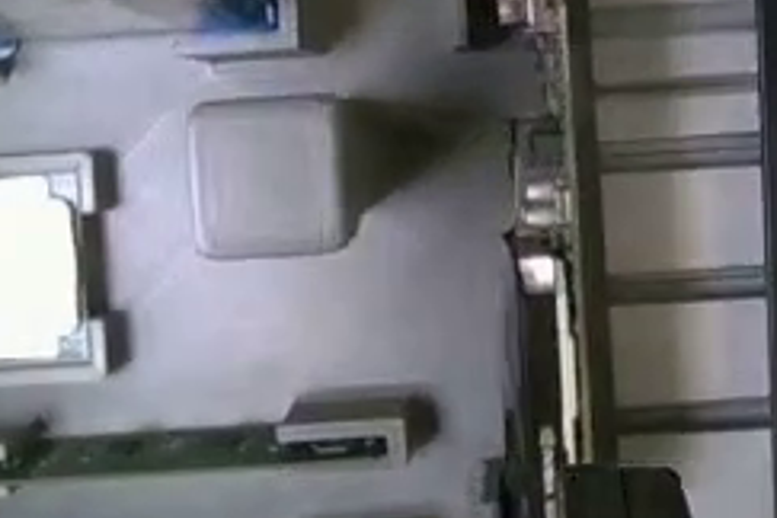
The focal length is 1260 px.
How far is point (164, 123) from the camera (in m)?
0.364
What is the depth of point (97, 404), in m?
0.365
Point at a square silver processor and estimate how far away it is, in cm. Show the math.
Position in the image: (4, 225)
Opposite edges: (2, 160), (18, 377)
Size in the image = √((18 − 2)² + (377 − 160)²) = 218 px
Real size ≈ 6.2 cm
Depth = focal length × real size ÷ size in the image = 1260 × 6.2 ÷ 218 = 35.8 cm
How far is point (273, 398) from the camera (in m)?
0.364
